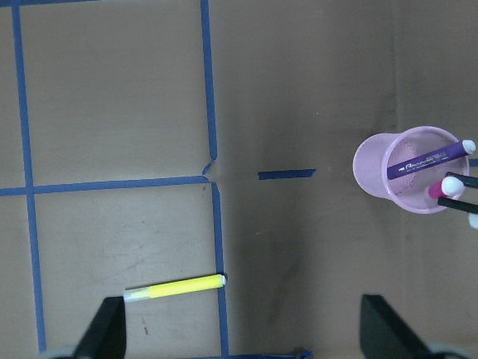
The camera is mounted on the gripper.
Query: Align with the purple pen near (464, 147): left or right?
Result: right
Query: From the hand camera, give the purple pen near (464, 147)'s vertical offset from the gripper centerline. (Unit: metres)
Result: up: 0.048 m
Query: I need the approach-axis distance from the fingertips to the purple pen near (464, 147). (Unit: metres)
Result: 0.221 m
